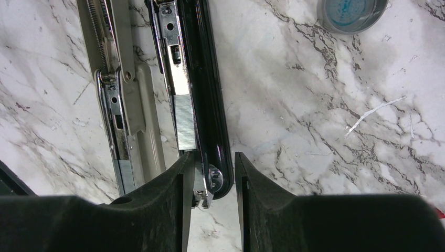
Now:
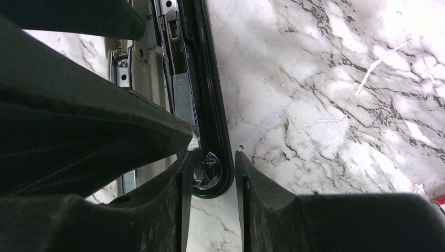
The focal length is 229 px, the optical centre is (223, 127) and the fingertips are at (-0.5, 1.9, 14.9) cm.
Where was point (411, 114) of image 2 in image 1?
[386, 158]
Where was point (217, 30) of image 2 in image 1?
[223, 52]
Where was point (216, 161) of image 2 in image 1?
[217, 173]
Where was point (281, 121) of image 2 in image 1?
[275, 148]
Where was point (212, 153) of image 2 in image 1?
[213, 165]
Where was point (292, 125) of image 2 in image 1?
[283, 153]
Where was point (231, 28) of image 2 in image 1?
[238, 53]
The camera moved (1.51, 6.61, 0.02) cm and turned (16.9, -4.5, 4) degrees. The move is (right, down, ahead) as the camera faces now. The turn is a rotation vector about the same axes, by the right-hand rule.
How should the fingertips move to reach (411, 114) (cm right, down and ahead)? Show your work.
In image 1: (386, 158)
Lens distortion: small
With the camera's turn undone = (386, 158) rotated by (-16.9, 4.5, -4) degrees = (435, 222)
Parallax in y = 222 - 114 = 108 px
Pixels from centre = 222 - 127 = 95 px
Depth = (focal length * move down - pixels from centre * move ahead) / parallax = (229 * 6.61 - 95 * 0.02) / 108 = (1513.69 - 1.9) / 108 = 1511.79 / 108 = 14.0 cm
Right of the camera = (x - centre x) * depth / focal length = (411 - 223) * 14.0 / 229 = 11.5 cm
Down from the camera = (y - centre y) * depth / focal length = (114 - 127) * 14.0 / 229 = -0.8 cm
Offset = (right, down, depth) - fingertips = (11.5, -0.8, 14.0) - (-0.5, 1.9, 14.9) = (12.0, -2.7, -0.9) cm
Between the fingers? no
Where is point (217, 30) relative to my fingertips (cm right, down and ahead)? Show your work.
In image 1: (223, 52)
Lens distortion: small
With the camera's turn undone = (223, 52) rotated by (-16.9, 4.5, -4) degrees = (238, 122)
Parallax in y = 122 - 30 = 92 px
Pixels from centre = 122 - 127 = -5 px
Depth = (focal length * move down - pixels from centre * move ahead) / parallax = (229 * 6.61 - (-5) * 0.02) / 92 = (1513.69 - (-0.1)) / 92 = 1513.79 / 92 = 16.5 cm
Right of the camera = (x - centre x) * depth / focal length = (217 - 223) * 16.5 / 229 = -0.4 cm
Down from the camera = (y - centre y) * depth / focal length = (30 - 127) * 16.5 / 229 = -7.0 cm
Offset = (right, down, depth) - fingertips = (-0.4, -7.0, 16.5) - (-0.5, 1.9, 14.9) = (0.1, -8.9, 1.6) cm
Between the fingers? no
